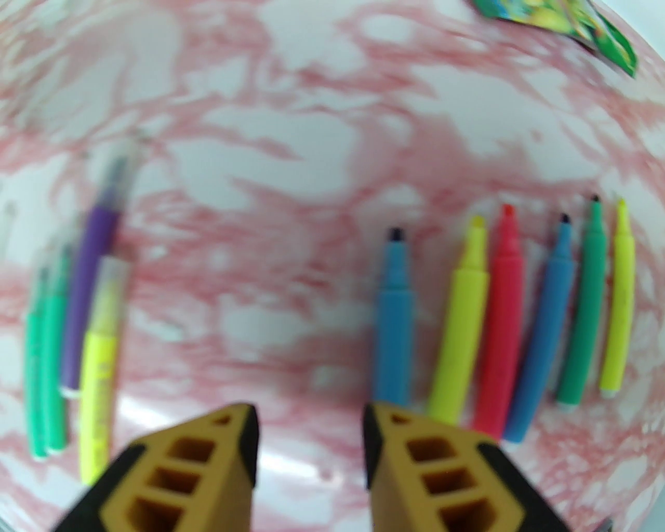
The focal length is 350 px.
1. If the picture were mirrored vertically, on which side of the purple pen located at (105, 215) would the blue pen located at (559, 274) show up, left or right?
right
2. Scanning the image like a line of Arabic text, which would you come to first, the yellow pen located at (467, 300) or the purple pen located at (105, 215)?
the yellow pen
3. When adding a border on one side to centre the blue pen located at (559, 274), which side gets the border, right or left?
right
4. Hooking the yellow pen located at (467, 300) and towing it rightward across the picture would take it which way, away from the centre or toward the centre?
away from the centre
